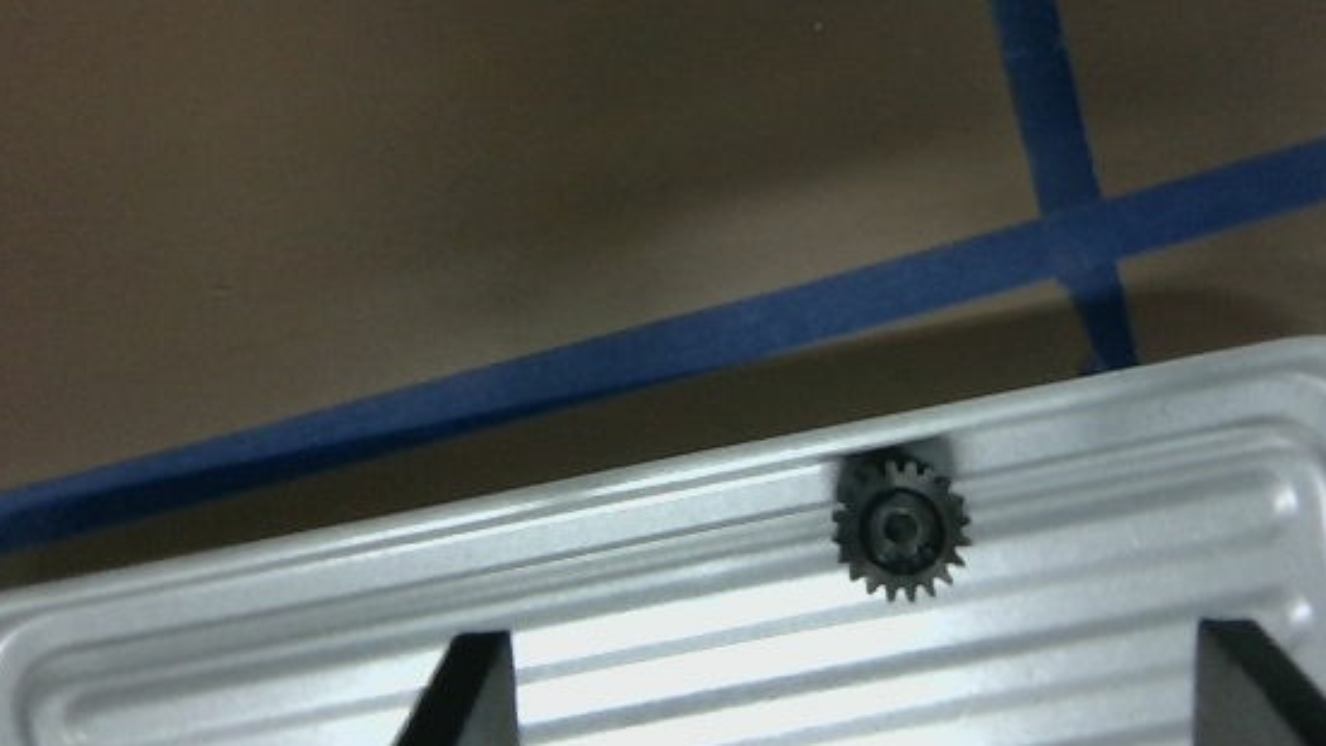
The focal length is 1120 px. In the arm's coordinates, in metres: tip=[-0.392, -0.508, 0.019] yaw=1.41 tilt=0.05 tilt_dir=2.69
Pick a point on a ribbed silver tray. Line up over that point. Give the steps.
Ribbed silver tray: pixel (713, 660)
Spot straight below the gripper: (835, 590)
Gap right in the picture ≈ -0.020 m
Gap up in the picture ≈ -0.012 m
Picture right, in the arm's axes = (cos(yaw), sin(yaw)) = (cos(1.41), sin(1.41)) = (0.160, 0.987)
Picture up, in the arm's axes = (-sin(yaw), cos(yaw)) = (-0.987, 0.160)
Move = gap right * picture right + gap up * picture up = -0.020 * (0.160, 0.987) + (-0.012) * (-0.987, 0.160) = (0.009, -0.022) m
Goal = tip + move = (-0.392, -0.508) + (0.009, -0.022) = (-0.383, -0.530) m
Length of the move = sqrt(0.009^2 + (-0.022)^2) = 0.024 m
Lined up to begin with (within 0.02 m)? 0.024 >= 0.02, so no
